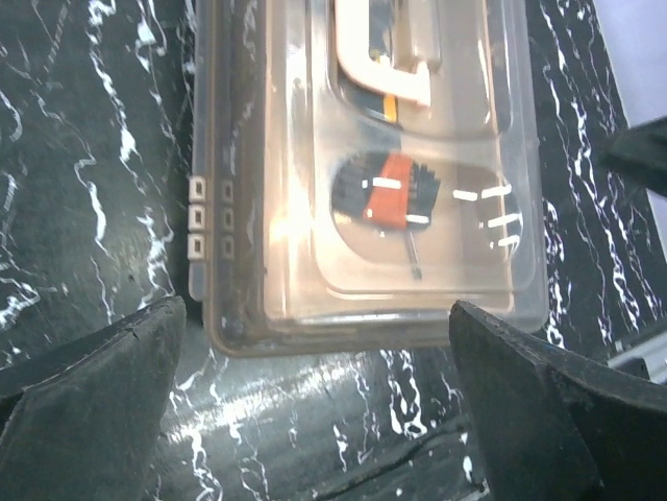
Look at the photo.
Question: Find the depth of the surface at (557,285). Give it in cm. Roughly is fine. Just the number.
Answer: 59

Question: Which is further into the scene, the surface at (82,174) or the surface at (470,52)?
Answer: surface at (82,174)

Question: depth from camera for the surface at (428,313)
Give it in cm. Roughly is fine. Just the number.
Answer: 25

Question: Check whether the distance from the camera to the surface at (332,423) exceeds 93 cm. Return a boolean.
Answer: false

